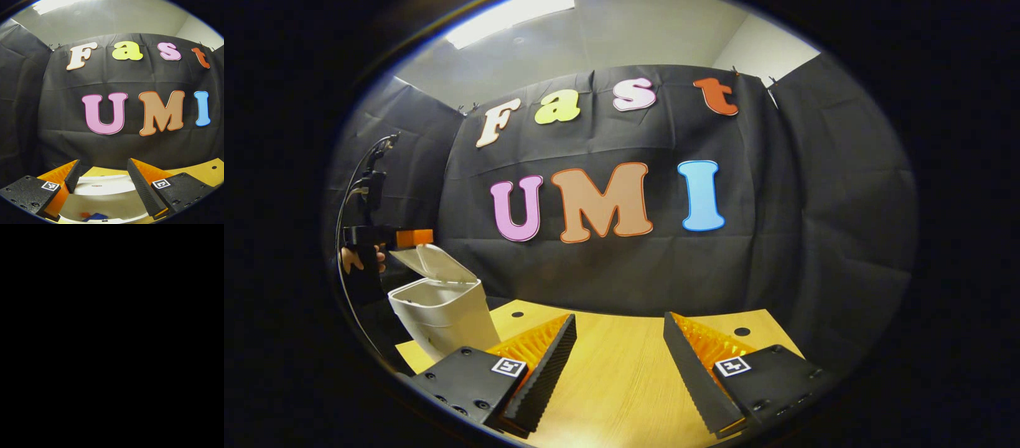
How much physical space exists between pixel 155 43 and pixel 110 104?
690mm

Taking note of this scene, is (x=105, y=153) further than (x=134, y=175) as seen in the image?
Yes

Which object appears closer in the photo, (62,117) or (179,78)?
(179,78)

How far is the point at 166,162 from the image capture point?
1.913 ft

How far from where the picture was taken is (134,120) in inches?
24.67

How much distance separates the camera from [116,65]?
644mm

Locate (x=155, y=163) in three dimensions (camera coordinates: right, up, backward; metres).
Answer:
(0.337, -0.433, -0.607)

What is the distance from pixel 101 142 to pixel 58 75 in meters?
0.699

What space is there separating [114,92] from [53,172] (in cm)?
61.4

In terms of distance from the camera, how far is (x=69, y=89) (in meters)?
0.691

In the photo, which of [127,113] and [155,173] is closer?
[155,173]

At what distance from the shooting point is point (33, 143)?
0.568 metres

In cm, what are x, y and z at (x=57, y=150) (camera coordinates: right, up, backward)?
(-43.9, -36.6, -68.1)

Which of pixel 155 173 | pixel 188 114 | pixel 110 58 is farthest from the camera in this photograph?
pixel 110 58

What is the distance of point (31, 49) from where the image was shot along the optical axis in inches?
16.44

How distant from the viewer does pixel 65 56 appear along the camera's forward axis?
27.60 inches

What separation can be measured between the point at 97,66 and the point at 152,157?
849 millimetres

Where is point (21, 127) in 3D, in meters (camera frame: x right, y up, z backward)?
(-0.597, -0.119, -0.455)

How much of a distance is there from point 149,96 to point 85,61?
1.828ft

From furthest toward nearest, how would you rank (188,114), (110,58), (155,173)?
1. (110,58)
2. (188,114)
3. (155,173)

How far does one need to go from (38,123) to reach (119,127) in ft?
2.127

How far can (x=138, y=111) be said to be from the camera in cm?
61.9

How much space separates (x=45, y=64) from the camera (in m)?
0.661
